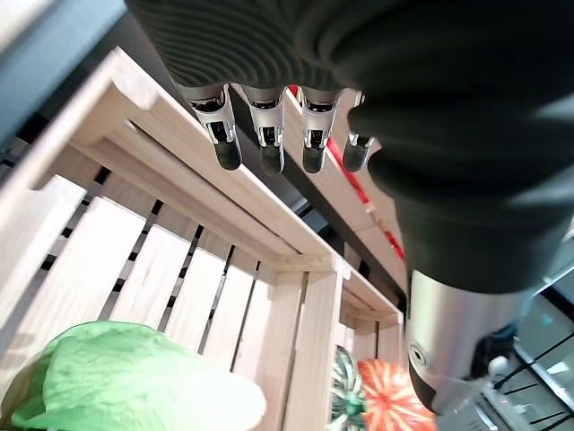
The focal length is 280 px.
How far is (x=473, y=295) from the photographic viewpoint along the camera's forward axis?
0.068 metres

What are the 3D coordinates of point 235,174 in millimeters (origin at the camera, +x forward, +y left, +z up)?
(363, 75, 75)

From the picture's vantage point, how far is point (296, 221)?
44.5 centimetres

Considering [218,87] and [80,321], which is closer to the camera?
[218,87]

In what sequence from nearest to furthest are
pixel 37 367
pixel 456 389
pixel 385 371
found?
pixel 456 389 < pixel 37 367 < pixel 385 371

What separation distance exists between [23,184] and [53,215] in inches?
5.93

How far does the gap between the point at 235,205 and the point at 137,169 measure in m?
0.138

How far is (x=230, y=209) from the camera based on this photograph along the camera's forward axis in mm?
448

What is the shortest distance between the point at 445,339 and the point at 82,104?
0.841 feet

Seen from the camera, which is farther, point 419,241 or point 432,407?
point 432,407

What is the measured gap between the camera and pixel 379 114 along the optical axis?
5.8cm

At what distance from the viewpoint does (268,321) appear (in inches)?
21.57

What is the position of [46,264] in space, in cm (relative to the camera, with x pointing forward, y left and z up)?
(28.7, 25.2, -3.2)

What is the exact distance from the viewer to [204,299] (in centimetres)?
45.1

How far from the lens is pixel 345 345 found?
0.817 m

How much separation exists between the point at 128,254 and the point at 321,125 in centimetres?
31.8

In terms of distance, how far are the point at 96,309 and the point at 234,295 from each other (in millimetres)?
218

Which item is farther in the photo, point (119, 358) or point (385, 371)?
point (385, 371)

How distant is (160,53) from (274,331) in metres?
0.510

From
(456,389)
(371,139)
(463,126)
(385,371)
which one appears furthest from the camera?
(385,371)

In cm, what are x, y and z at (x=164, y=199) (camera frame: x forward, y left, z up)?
(40.8, 18.7, 4.7)

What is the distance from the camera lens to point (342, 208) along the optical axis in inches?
19.79

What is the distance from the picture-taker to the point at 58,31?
0.182 m
